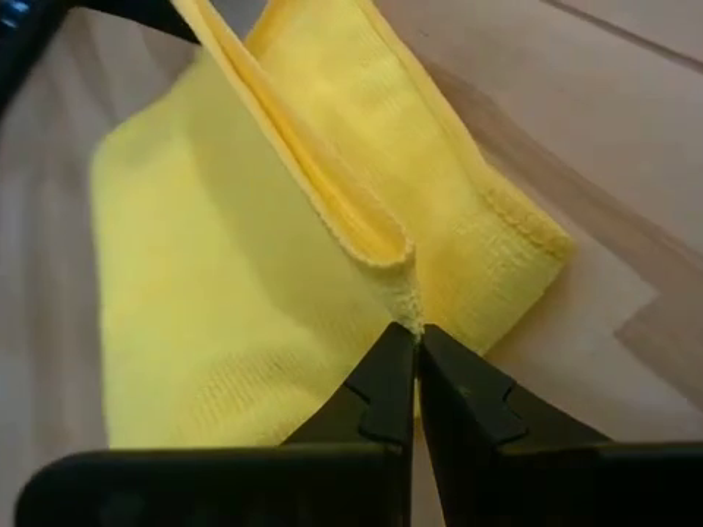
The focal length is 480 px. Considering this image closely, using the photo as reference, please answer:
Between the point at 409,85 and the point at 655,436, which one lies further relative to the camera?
the point at 409,85

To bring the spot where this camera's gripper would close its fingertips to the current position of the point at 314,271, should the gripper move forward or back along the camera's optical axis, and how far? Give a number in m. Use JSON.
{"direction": "forward", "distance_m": 0.046}

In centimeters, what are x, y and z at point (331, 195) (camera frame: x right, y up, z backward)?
(-0.6, 2.0, -14.3)

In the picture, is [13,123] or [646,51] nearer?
[646,51]

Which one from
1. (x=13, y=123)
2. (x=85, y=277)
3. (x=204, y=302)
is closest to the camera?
(x=204, y=302)

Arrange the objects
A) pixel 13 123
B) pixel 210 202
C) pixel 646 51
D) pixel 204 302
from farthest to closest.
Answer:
1. pixel 13 123
2. pixel 210 202
3. pixel 204 302
4. pixel 646 51

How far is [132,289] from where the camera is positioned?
20.9 centimetres

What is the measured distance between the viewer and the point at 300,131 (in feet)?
0.520

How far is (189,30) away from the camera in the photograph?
0.713 feet

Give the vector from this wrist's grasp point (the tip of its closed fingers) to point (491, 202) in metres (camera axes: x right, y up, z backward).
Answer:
(0.020, 0.034, -0.014)

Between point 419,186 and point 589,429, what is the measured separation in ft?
0.298

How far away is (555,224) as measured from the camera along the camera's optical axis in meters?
0.115

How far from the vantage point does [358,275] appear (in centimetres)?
14.0

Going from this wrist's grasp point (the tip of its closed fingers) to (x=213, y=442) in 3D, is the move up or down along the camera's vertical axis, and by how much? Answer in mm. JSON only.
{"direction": "down", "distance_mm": 38}

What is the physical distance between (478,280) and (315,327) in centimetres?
5.4

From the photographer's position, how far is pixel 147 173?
239 millimetres

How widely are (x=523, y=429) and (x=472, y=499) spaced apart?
0.016 metres

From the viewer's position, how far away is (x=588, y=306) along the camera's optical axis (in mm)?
108

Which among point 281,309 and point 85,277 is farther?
point 85,277

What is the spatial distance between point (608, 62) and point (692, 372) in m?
0.082

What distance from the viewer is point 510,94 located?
0.139m

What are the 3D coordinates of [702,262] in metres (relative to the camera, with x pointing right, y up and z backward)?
(0.075, 0.000, -0.097)

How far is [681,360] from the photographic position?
0.094 meters

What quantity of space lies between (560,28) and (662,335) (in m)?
0.093

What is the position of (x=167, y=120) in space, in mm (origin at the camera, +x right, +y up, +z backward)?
(-92, 71, -244)

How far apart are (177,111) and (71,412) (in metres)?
0.158

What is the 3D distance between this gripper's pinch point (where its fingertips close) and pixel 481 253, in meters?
0.028
